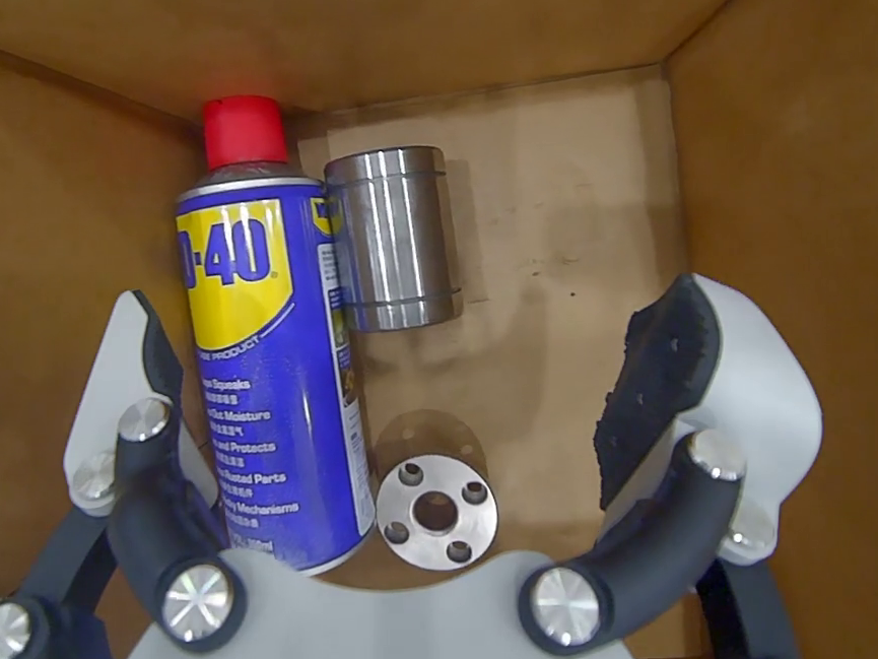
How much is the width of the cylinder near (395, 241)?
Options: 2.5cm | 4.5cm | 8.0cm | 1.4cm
4.5cm

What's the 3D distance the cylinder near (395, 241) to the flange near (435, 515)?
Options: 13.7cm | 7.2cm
13.7cm

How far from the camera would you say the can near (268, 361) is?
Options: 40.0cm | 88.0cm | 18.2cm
18.2cm

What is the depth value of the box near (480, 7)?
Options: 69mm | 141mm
141mm

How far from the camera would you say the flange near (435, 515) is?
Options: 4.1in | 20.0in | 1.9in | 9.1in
9.1in

